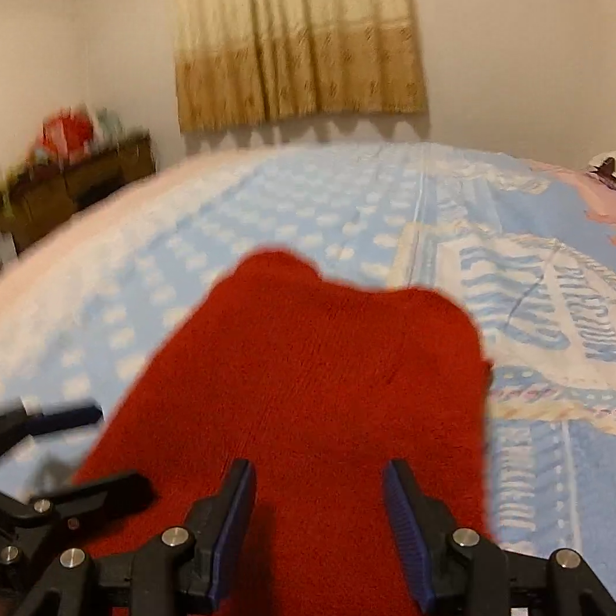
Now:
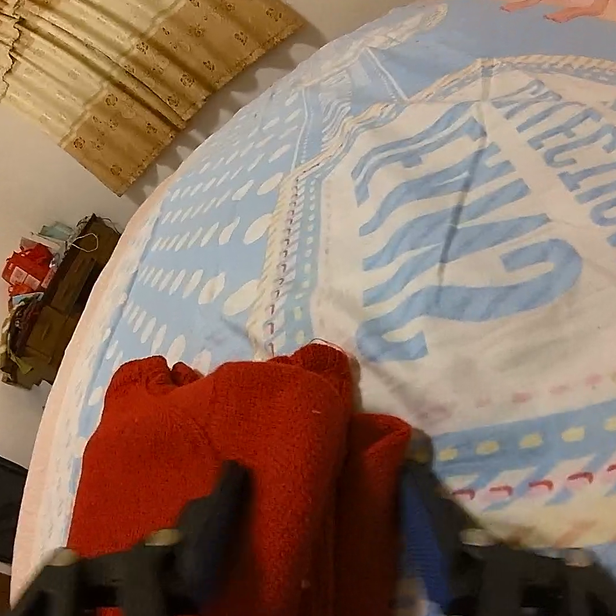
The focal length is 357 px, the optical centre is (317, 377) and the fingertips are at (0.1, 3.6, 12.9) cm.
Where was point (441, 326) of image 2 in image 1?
[504, 337]
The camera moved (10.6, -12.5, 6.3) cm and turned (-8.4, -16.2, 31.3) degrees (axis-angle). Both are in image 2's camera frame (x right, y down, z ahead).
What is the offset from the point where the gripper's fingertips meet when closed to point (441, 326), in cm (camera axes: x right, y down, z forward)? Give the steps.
In image 1: (504, 337)
Lens distortion: too large to triangulate
Depth by eye ≈ 11.6 cm
Right of the camera ≈ 4.2 cm
Down from the camera ≈ -1.7 cm
From the fingertips = (right, down, depth) - fingertips = (4.2, -1.7, 11.6) - (0.1, 3.6, 12.9) = (4.1, -5.3, -1.3) cm
Between the fingers? no
